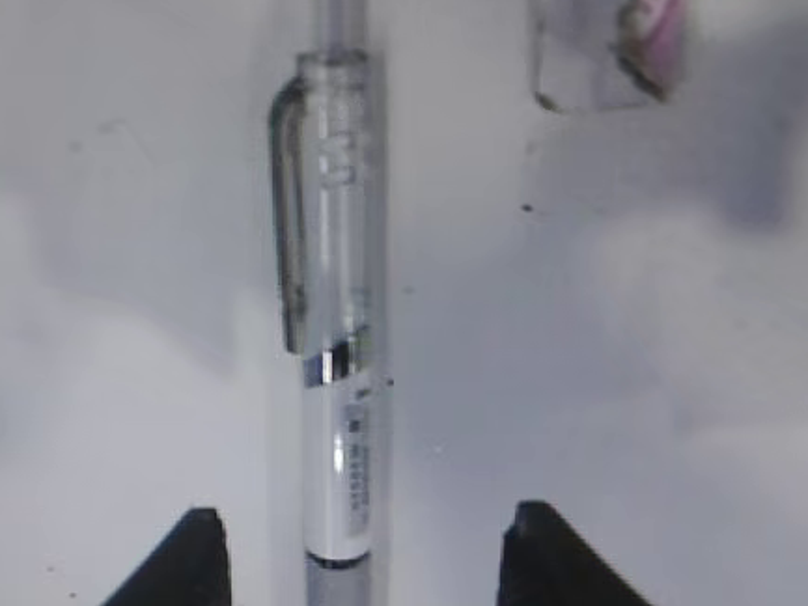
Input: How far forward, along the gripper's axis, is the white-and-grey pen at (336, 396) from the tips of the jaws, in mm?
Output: ~33 mm
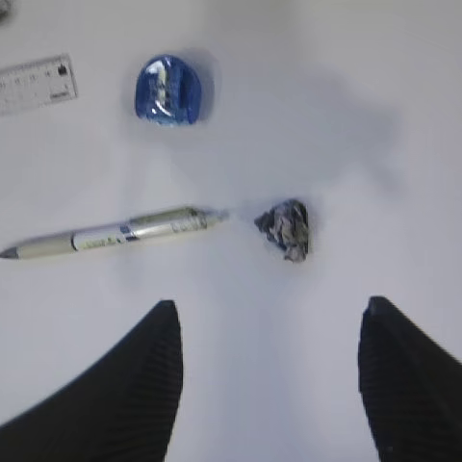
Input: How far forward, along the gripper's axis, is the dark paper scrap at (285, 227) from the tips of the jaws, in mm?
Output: ~137 mm
